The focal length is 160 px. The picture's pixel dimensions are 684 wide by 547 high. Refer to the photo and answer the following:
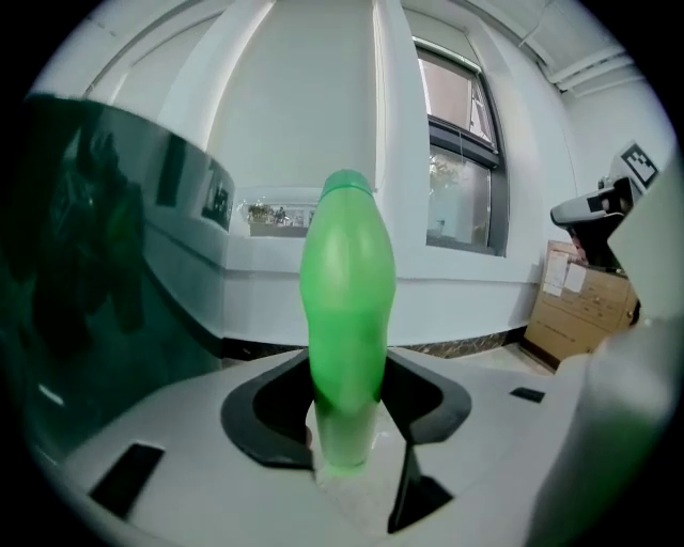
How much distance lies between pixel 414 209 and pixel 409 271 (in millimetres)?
183

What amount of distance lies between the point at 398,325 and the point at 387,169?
1.757 feet

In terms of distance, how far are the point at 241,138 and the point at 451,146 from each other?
104.2 cm

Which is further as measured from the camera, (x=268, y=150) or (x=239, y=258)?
(x=268, y=150)

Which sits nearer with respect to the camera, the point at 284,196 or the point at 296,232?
the point at 284,196

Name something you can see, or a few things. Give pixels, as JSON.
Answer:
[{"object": "cleaner bottle", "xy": [345, 321]}]

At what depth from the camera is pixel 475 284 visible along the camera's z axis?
496mm

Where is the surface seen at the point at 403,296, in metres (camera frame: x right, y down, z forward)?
(0.188, 0.077, 0.481)

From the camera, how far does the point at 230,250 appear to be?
1.334ft

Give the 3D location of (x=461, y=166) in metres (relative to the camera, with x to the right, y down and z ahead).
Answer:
(0.737, -0.661, 0.764)

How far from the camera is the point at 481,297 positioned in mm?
510

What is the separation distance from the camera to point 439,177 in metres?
0.77

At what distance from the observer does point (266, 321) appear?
1.530 ft

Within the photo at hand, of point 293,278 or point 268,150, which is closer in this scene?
point 293,278

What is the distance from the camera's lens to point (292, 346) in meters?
0.48

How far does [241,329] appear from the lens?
0.47 m

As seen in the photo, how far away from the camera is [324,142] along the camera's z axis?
0.52m

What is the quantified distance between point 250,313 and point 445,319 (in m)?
0.66
